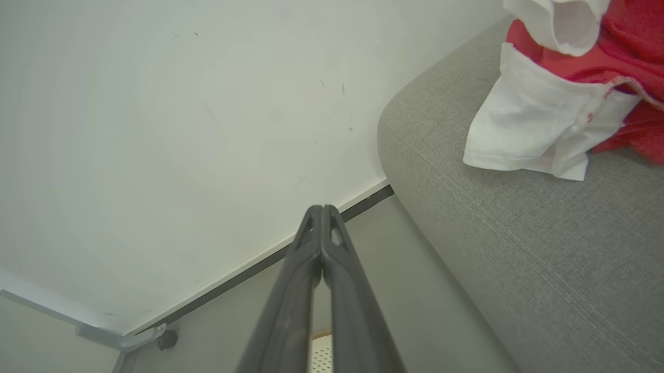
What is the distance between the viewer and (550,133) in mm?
164

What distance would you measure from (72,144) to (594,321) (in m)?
0.840

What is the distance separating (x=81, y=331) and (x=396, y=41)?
3.945ft

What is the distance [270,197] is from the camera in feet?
2.220

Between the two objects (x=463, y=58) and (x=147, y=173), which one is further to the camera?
(x=147, y=173)

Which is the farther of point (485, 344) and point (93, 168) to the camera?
point (93, 168)

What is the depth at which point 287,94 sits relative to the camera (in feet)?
1.742

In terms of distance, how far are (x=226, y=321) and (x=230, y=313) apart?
1.03 inches

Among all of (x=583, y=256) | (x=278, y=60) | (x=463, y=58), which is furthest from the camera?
(x=278, y=60)

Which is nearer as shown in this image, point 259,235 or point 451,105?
point 451,105

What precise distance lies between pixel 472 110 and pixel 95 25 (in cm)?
62.1

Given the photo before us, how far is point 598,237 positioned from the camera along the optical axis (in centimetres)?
15.7

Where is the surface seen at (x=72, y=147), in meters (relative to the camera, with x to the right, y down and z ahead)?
(-0.564, -0.128, 0.521)

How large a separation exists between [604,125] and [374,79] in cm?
46.0

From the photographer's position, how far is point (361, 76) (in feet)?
1.749

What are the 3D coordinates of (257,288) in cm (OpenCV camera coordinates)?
(-24.5, 26.7, 81.0)

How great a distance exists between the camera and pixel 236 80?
50.1cm

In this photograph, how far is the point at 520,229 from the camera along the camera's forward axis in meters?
0.200

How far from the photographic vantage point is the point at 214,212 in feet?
2.222

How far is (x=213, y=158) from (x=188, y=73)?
0.591 ft

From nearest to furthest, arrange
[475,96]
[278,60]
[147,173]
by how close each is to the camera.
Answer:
1. [475,96]
2. [278,60]
3. [147,173]

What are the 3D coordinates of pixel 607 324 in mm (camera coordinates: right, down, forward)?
(168, 73, 144)

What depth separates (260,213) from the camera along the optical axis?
2.307 feet
